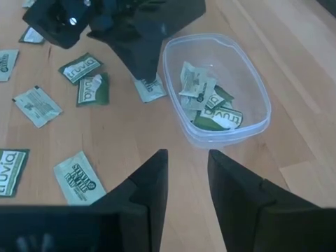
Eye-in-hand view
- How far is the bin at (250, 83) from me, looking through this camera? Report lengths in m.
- 0.269 m
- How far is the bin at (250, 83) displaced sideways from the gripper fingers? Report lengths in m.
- Right: 0.088 m
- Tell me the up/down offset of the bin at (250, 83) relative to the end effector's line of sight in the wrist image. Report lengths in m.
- Up: 0.008 m
